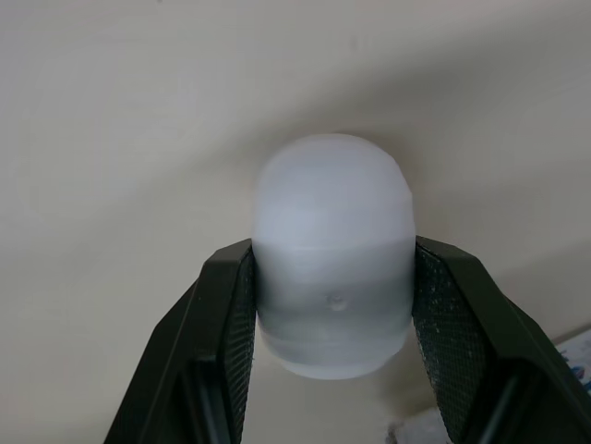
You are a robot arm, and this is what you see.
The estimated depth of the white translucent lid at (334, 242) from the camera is 78 millimetres.
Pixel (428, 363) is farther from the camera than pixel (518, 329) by 21 millimetres.
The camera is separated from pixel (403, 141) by 107 millimetres.
